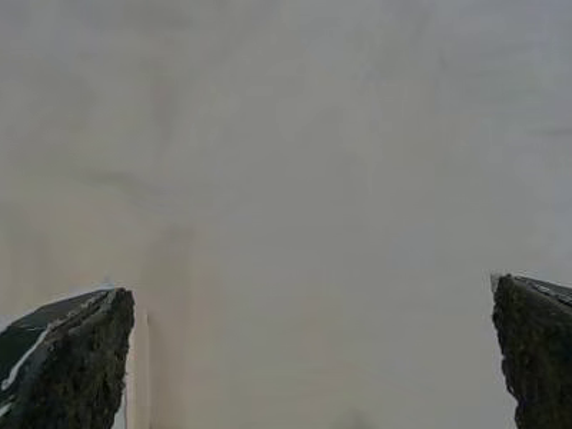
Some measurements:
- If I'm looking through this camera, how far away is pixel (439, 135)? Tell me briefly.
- Estimated at 26.6 centimetres.
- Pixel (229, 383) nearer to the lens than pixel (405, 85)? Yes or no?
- Yes
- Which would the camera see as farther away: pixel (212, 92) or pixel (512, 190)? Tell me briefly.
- Pixel (212, 92), I'd say.
